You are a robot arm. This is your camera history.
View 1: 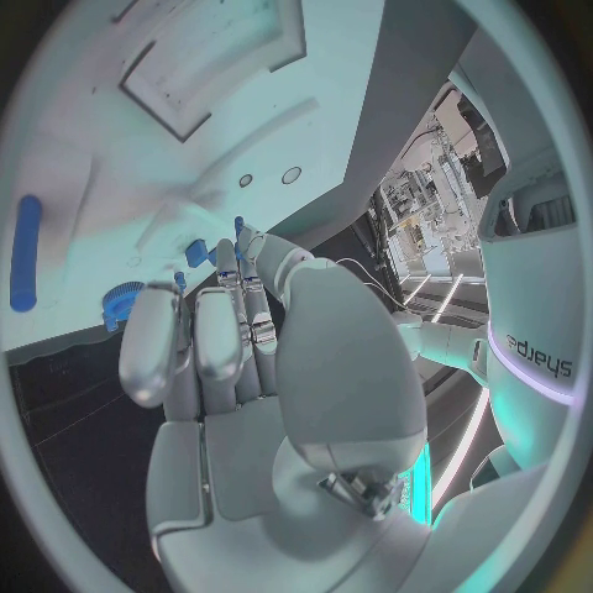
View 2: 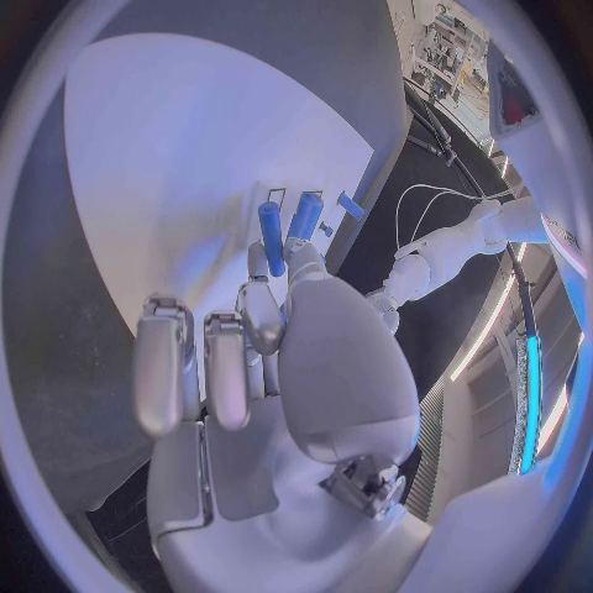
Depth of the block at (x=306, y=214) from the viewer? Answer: The block at (x=306, y=214) is at a depth of 148 millimeters.
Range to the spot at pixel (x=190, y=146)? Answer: The z-distance from the camera to the spot at pixel (x=190, y=146) is 63 millimeters.
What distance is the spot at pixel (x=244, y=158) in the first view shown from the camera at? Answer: In camera coordinates, the spot at pixel (x=244, y=158) in the first view shown has a depth of 107 millimeters.
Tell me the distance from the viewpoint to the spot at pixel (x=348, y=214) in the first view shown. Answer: The camera sees the spot at pixel (x=348, y=214) in the first view shown at a depth of 464 millimeters.
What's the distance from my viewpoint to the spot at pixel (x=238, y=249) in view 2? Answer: The spot at pixel (x=238, y=249) in view 2 appears at a camera distance of 143 millimeters.
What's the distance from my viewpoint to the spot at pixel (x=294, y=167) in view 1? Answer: The z-distance from the camera to the spot at pixel (x=294, y=167) in view 1 is 149 millimeters.
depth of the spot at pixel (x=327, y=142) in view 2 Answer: The distance from the camera to the spot at pixel (x=327, y=142) in view 2 is 144 millimeters.
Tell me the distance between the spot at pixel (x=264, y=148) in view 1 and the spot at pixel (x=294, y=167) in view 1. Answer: The spot at pixel (x=294, y=167) in view 1 lies at a distance from the spot at pixel (x=264, y=148) in view 1 of about 50 millimeters.
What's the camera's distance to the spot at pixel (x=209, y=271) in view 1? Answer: The distance from the camera to the spot at pixel (x=209, y=271) in view 1 comes out to 284 millimeters.
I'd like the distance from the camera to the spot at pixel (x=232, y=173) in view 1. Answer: The distance between the lens and the spot at pixel (x=232, y=173) in view 1 is 114 millimeters.
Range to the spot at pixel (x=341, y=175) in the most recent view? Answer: Seen from the camera, the spot at pixel (x=341, y=175) in the most recent view lies at a depth of 212 millimeters.
